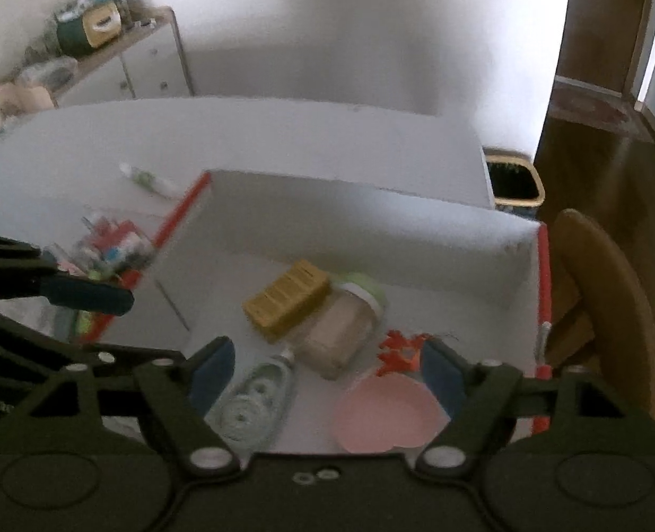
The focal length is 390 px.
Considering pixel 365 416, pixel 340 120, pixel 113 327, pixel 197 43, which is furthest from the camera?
pixel 197 43

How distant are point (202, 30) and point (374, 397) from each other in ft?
4.254

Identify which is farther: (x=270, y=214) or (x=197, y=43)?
(x=197, y=43)

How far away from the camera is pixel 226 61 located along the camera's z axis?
1190 mm

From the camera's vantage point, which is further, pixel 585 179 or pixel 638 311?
pixel 585 179

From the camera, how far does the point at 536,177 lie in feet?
3.642

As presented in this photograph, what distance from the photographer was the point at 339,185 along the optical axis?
11.35 inches

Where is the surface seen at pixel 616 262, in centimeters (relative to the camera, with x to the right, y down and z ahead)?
(27.3, -0.1, 30.4)

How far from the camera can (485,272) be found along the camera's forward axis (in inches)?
11.95

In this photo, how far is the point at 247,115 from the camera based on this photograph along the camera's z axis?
1.867 ft

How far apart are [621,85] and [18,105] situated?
3.189 metres

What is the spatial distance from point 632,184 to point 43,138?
7.387ft

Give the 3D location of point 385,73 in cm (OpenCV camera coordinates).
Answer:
(17.8, -58.7, 111.1)

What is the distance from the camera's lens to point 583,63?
1946 millimetres

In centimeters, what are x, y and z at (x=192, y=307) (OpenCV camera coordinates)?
(-11.6, 3.6, 32.7)

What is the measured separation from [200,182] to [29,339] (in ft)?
0.723

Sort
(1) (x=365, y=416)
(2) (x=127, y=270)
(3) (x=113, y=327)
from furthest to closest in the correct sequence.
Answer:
1. (2) (x=127, y=270)
2. (1) (x=365, y=416)
3. (3) (x=113, y=327)

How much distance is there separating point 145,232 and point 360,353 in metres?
0.287

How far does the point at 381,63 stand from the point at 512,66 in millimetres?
400

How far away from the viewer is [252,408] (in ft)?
0.889

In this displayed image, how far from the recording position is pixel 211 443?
61mm

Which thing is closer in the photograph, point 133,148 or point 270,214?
point 270,214

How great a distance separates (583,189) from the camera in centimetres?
148.5
